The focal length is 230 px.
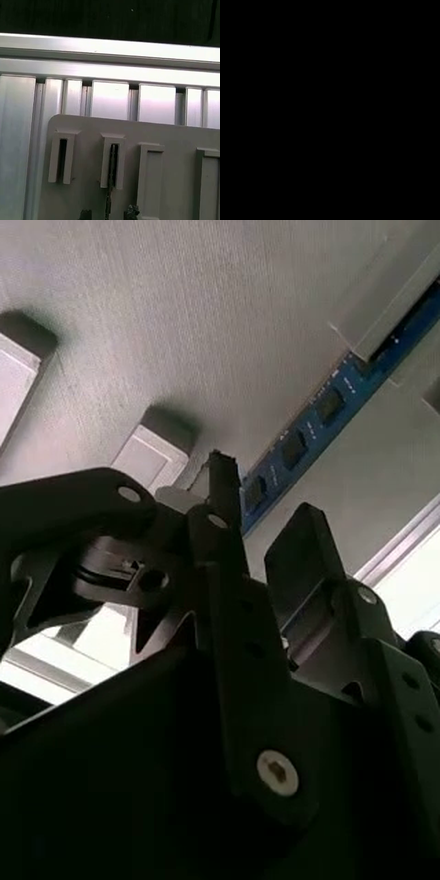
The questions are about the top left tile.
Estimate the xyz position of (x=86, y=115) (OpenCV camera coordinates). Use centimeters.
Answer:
(-2.0, 0.5, 18.8)

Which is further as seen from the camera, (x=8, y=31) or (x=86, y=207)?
(x=8, y=31)

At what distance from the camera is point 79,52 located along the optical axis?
190 mm

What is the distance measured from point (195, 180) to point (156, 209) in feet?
0.13

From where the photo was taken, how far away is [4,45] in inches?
7.20

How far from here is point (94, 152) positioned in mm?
178

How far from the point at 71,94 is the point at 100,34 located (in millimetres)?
874

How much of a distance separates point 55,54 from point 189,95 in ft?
0.39

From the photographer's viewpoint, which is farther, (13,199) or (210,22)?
(210,22)

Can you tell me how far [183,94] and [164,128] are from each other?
37 mm

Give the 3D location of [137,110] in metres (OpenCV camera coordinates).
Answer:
(0.023, 0.000, 0.192)

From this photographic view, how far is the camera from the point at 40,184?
0.576 ft

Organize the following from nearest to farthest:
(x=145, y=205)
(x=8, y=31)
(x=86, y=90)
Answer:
(x=145, y=205) → (x=86, y=90) → (x=8, y=31)

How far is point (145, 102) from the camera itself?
0.19 m

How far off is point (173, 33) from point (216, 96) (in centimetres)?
92.1

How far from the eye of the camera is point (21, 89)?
0.599 ft

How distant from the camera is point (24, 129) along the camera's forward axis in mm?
179

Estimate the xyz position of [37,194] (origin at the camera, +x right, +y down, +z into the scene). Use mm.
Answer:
(-58, 68, 175)

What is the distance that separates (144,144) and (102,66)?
7.2 centimetres

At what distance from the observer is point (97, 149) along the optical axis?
17.9 cm

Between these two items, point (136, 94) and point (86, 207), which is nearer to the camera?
point (86, 207)

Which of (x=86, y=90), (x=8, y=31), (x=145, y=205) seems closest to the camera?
(x=145, y=205)

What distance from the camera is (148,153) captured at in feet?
0.57
